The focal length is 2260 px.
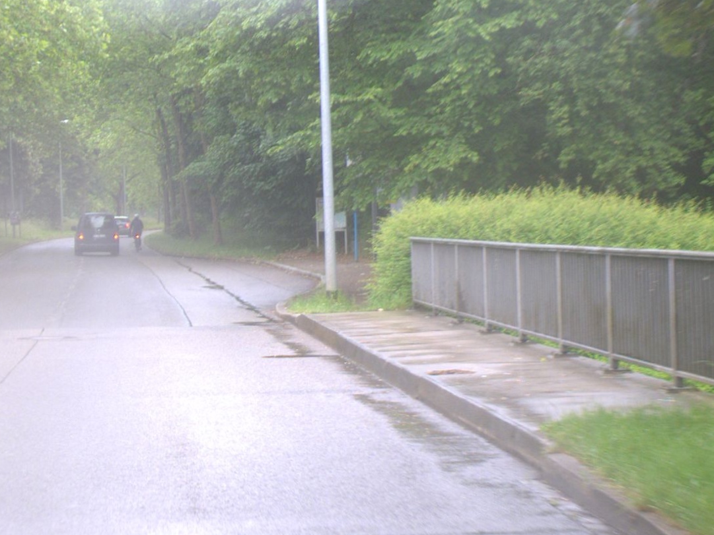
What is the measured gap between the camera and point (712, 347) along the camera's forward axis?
15.9m

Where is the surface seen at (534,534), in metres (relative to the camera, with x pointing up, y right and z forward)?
(-1.27, 0.85, 10.90)

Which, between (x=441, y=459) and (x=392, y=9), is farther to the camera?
(x=392, y=9)

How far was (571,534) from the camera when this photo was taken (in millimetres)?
10785

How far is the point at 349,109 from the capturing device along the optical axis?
113 ft

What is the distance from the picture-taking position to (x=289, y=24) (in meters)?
38.6

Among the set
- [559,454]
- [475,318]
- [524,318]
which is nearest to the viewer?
[559,454]

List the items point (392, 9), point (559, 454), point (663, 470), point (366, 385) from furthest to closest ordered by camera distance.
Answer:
point (392, 9) → point (366, 385) → point (559, 454) → point (663, 470)

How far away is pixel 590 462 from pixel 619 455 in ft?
1.76

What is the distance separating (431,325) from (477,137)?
1105 cm

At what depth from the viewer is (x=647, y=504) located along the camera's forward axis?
416 inches

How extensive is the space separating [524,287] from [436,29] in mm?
15169

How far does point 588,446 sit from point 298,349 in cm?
1339

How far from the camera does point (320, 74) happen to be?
38698mm

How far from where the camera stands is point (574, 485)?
42.5 feet

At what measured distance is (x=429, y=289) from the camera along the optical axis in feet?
104

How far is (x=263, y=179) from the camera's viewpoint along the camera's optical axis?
261 ft

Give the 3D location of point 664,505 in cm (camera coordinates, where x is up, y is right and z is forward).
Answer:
(-111, 144, 1065)

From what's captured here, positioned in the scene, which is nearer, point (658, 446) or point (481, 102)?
point (658, 446)

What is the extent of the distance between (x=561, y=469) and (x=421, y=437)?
8.12 ft

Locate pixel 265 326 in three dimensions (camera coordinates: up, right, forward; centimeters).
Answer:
(-81, -124, 3087)

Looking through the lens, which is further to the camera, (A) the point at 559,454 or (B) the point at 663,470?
(A) the point at 559,454

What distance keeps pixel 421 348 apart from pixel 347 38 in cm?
1814
